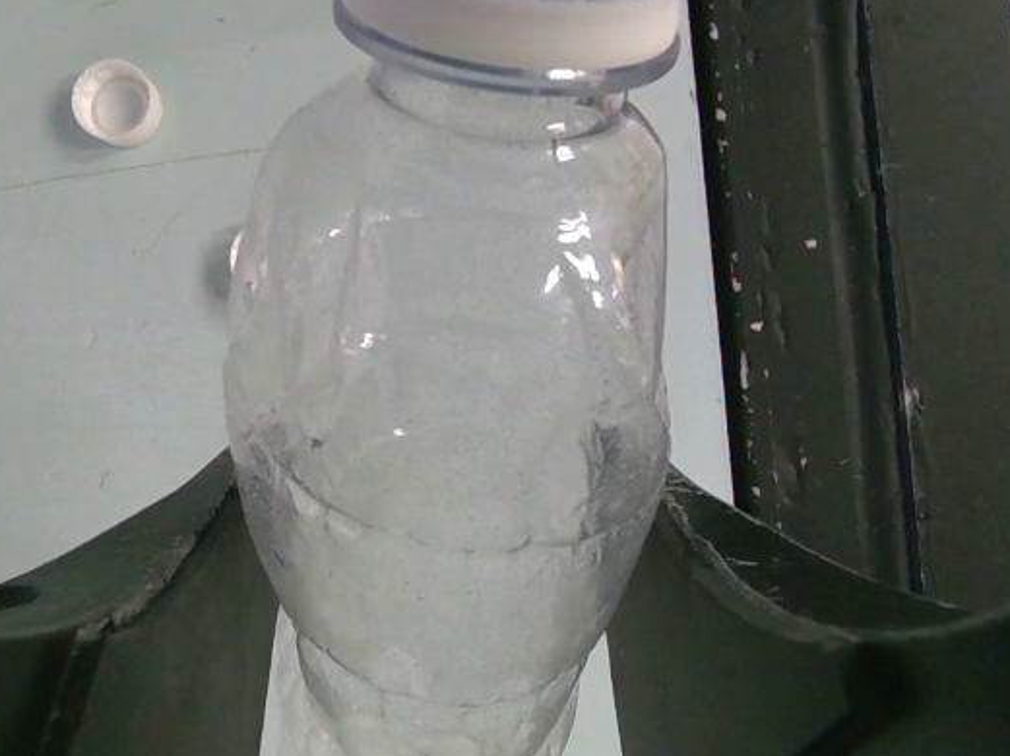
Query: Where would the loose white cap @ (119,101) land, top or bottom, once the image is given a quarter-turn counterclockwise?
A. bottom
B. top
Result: A
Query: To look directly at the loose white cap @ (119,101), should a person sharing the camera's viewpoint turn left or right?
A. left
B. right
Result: A
